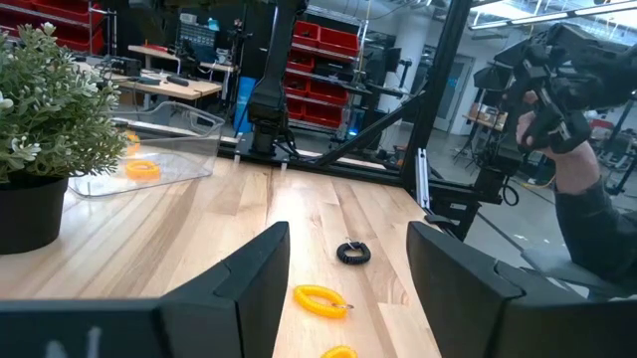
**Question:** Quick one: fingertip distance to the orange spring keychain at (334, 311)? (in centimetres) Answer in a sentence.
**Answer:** Measured at the fingertips, my distance to the orange spring keychain at (334, 311) is 26.5cm.

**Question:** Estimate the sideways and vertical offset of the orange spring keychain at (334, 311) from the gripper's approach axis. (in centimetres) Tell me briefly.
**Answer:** It's 0.4cm right and 19.4cm down in the gripper's frame.

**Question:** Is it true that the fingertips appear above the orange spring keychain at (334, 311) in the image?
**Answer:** Yes.

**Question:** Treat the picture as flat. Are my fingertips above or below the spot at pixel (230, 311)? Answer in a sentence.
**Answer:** In the picture, the fingertips are above the spot at pixel (230, 311).

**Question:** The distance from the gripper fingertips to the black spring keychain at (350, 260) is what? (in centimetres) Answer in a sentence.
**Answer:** Right now, the black spring keychain at (350, 260) is 34.9cm from the gripper tips.

